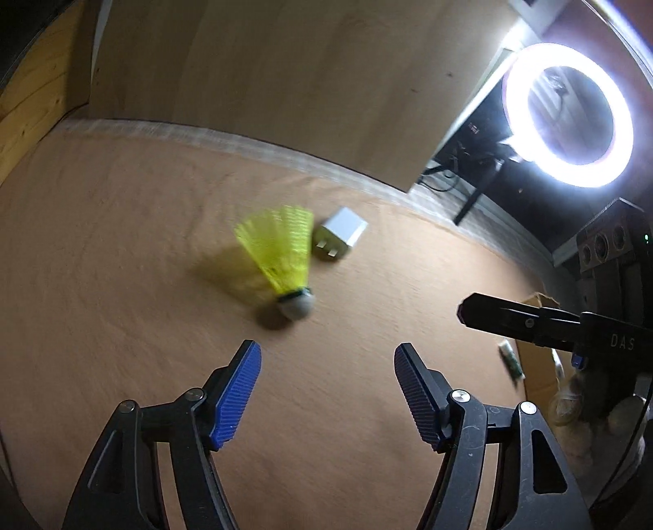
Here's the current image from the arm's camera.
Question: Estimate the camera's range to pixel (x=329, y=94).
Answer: 259 millimeters

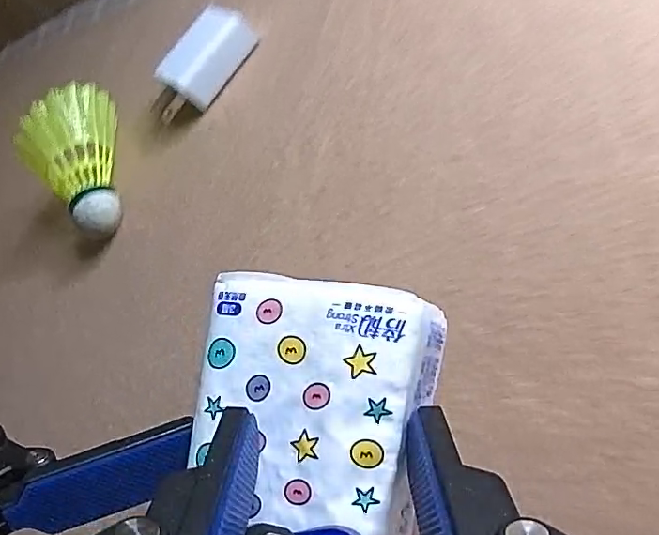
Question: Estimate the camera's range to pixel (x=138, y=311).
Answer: 259 millimeters

